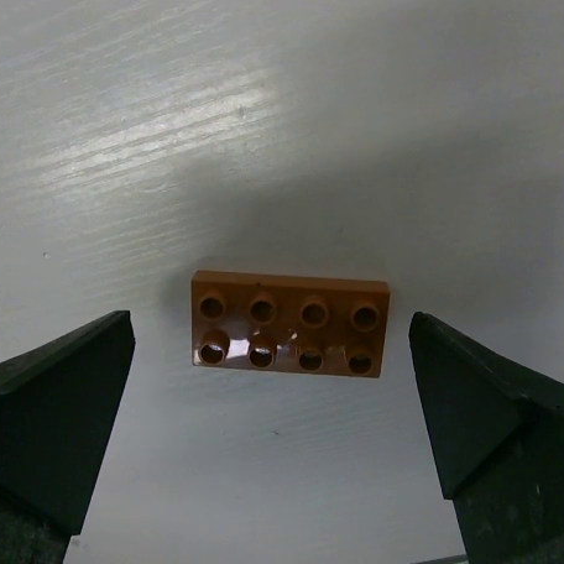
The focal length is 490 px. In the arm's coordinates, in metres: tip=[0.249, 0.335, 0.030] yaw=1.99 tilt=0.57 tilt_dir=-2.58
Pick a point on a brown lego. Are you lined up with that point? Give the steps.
Brown lego: pixel (280, 323)
Spot straight below the gripper: (273, 316)
Error right in the picture ≈ 0.002 m
Error up in the picture ≈ -0.003 m
Picture right, in the arm's axes = (cos(yaw), sin(yaw)) = (cos(1.99), sin(1.99)) = (-0.407, 0.913)
Picture up, in the arm's axes = (-sin(yaw), cos(yaw)) = (-0.913, -0.407)
Move = error right * picture right + error up * picture up = 0.002 * (-0.407, 0.913) + (-0.003) * (-0.913, -0.407) = (0.002, 0.003) m
New position = tip + move = (0.249, 0.335) + (0.002, 0.003) = (0.251, 0.338) m
Length of the move = sqrt(0.002^2 + 0.003^2) = 0.004 m
Lined up (within 0.02 m)? 0.004 < 0.02, so yes
